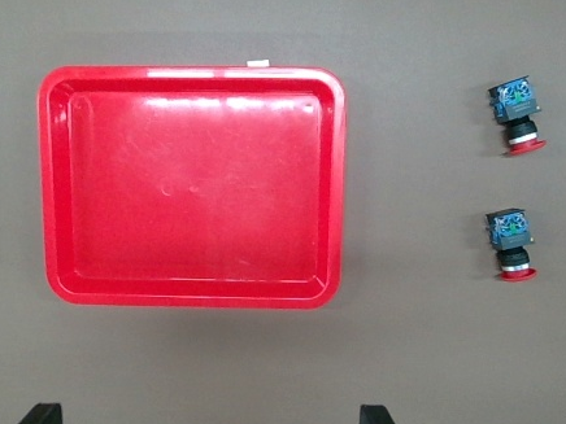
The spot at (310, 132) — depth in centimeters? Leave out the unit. 57
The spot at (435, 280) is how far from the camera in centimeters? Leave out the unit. 60
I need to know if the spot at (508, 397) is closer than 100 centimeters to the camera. Yep.
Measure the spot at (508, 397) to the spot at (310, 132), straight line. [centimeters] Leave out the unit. 40
